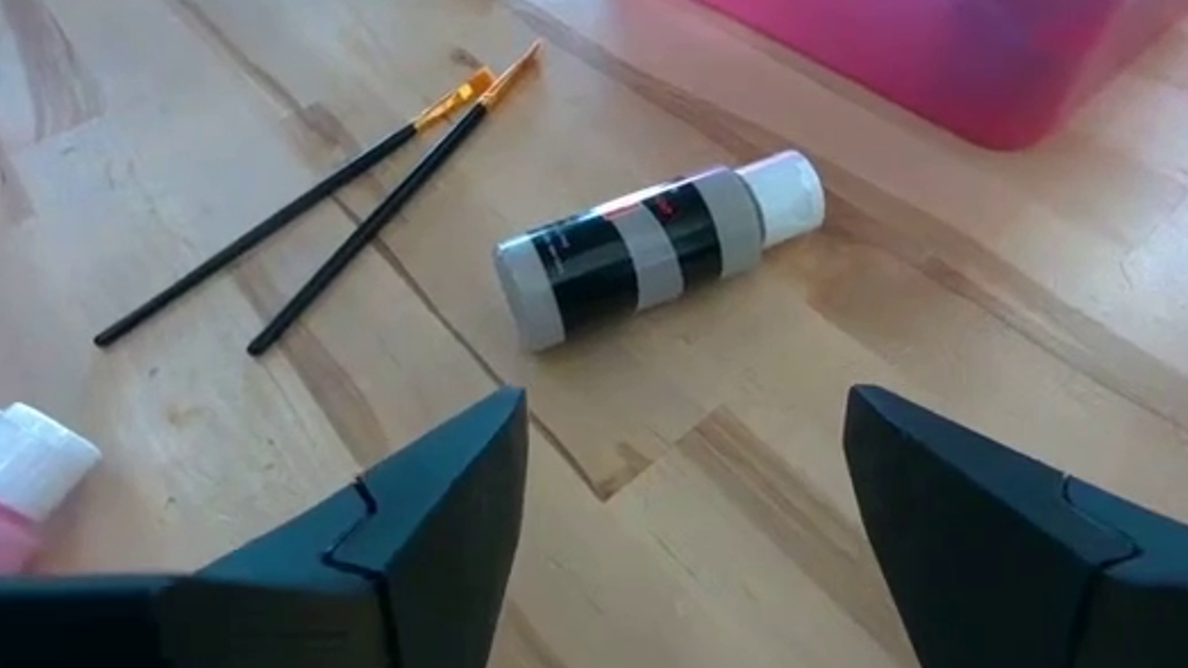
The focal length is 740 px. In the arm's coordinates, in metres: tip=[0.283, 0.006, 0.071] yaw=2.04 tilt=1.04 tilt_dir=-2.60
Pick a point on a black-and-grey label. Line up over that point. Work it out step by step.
Black-and-grey label: pixel (650, 248)
Spot straight below the gripper: (723, 599)
Error right in the picture ≈ -0.013 m
Error up in the picture ≈ 0.090 m
Picture right, in the arm's axes = (cos(yaw), sin(yaw)) = (cos(2.04), sin(2.04)) = (-0.452, 0.892)
Picture up, in the arm's axes = (-sin(yaw), cos(yaw)) = (-0.892, -0.452)
Move = error right × picture right + error up × picture up = -0.013 × (-0.452, 0.892) + 0.090 × (-0.892, -0.452) = (-0.074, -0.052) m
Goal = tip + move = (0.283, 0.006) + (-0.074, -0.052) = (0.209, -0.046) m
Distance to move = √((-0.074)² + (-0.052)²) = 0.090 m
Lined up before the move (within 0.02 m)? 0.090 ≥ 0.02, so no
